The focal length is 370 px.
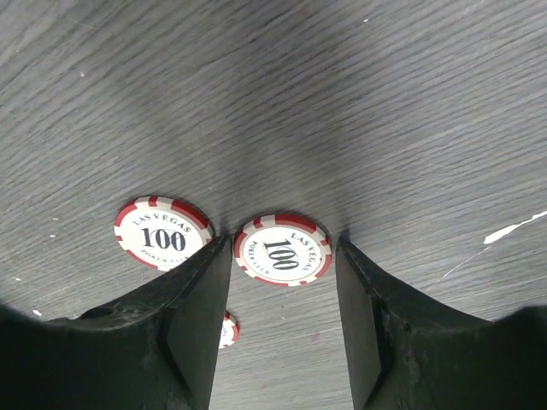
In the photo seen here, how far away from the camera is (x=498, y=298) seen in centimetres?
16.0

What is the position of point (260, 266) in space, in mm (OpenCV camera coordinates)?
(-5, 26, 157)

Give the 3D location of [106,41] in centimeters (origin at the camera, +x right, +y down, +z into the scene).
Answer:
(-4.7, -4.6, 10.5)

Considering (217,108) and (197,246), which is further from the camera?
(197,246)

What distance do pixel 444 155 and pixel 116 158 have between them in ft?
0.36

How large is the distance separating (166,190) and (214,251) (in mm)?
32

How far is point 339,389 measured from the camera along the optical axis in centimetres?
23.2

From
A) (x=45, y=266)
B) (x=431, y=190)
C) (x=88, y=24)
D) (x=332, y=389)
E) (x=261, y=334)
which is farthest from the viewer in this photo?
(x=332, y=389)

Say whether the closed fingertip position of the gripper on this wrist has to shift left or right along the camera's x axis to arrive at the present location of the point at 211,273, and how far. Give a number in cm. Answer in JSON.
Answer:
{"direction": "left", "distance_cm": 2.2}

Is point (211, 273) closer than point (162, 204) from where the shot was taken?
Yes

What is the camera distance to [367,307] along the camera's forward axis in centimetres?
8.2

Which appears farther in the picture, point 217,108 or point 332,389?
point 332,389

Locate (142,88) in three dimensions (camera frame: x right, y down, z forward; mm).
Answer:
(-40, -35, 113)

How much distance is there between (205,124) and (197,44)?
0.080 feet

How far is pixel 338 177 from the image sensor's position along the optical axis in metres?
0.13

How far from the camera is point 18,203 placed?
0.494 ft

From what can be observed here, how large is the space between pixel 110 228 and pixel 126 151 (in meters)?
0.04

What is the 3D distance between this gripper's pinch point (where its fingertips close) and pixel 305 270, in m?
0.02

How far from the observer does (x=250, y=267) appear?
15.7 cm

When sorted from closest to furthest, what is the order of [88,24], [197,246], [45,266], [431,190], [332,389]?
1. [88,24]
2. [431,190]
3. [197,246]
4. [45,266]
5. [332,389]

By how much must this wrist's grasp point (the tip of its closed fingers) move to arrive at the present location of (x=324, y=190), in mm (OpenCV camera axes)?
(15, -23, -18)

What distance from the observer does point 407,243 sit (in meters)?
0.14

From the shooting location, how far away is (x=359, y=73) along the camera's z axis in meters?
0.10

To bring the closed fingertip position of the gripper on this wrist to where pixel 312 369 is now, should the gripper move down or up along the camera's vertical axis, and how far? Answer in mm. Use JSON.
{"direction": "down", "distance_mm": 80}

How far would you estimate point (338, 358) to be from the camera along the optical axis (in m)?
0.21

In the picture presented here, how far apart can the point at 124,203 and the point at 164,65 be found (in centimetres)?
6.1

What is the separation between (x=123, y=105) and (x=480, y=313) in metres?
0.17
